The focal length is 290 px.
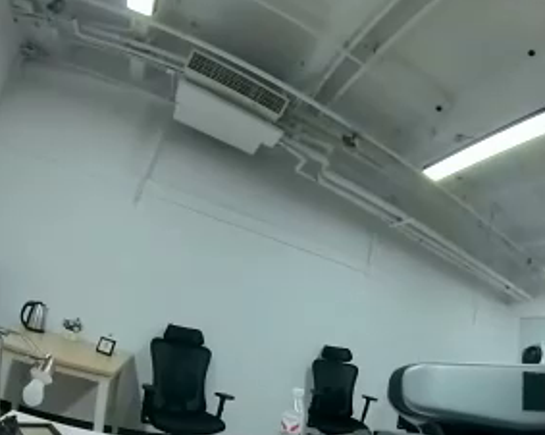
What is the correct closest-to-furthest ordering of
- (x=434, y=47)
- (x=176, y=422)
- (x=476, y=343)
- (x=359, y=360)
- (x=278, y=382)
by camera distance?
(x=176, y=422)
(x=434, y=47)
(x=278, y=382)
(x=359, y=360)
(x=476, y=343)

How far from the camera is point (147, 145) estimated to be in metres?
2.97

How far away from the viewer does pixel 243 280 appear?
2.85 metres

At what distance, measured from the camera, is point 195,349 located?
2374 mm

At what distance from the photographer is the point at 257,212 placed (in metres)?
3.13

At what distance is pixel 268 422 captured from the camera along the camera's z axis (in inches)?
95.78

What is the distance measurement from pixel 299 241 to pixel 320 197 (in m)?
0.63

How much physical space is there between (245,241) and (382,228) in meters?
1.80

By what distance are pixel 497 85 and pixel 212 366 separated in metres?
3.67

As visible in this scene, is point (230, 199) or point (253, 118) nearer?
point (253, 118)

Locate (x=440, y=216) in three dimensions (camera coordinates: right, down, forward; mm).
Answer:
(2332, -99, 3688)

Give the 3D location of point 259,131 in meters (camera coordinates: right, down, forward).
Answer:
(-0.136, -0.777, 2.759)

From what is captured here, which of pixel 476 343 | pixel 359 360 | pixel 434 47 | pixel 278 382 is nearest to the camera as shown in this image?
pixel 434 47

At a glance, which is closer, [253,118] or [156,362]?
[156,362]

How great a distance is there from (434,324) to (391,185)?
2064mm

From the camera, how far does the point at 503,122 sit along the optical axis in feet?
7.82

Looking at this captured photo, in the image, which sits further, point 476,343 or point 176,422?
point 476,343

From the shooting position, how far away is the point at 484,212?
3746 mm

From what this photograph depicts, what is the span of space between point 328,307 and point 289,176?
153.8 cm

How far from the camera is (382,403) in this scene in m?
2.81

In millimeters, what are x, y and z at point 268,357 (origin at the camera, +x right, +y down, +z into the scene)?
(-92, 1342, 2668)

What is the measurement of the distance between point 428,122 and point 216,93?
2.10 m

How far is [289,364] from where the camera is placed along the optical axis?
8.841ft
